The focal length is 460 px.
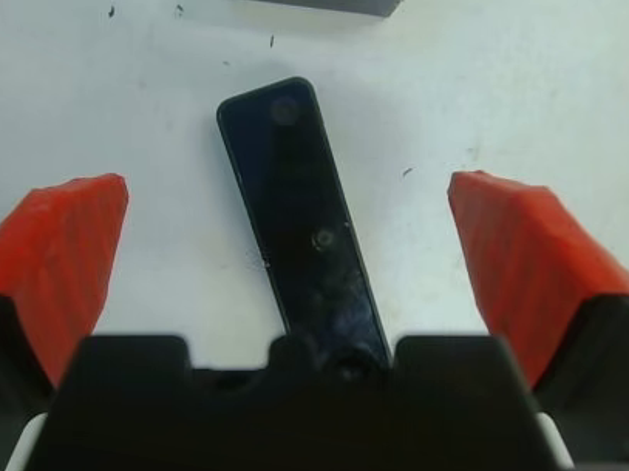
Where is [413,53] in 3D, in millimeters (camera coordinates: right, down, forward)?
(28, -52, 133)

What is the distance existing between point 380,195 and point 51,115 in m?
0.10

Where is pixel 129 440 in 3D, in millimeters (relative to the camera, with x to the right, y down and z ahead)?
(-20, 22, 48)

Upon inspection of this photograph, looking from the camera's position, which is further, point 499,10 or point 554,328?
point 499,10

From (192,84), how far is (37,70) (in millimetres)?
46

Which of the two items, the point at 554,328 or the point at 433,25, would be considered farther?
the point at 433,25

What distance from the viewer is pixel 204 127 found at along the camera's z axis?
0.14m

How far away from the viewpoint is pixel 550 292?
0.08m

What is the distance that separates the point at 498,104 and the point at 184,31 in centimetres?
9.3

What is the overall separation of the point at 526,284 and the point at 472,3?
3.33 inches

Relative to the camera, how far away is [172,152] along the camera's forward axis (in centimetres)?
13.7

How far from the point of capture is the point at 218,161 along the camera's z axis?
0.14m

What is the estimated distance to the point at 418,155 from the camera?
0.458 feet

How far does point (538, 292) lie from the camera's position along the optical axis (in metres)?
0.09

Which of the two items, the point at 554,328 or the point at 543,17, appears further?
the point at 543,17

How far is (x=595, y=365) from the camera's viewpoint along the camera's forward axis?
78 millimetres

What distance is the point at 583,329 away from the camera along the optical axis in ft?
0.26

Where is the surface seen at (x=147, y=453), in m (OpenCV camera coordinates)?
(-0.017, 0.022, 0.047)

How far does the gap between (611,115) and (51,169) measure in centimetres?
16.7

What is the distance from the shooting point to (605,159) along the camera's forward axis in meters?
0.14
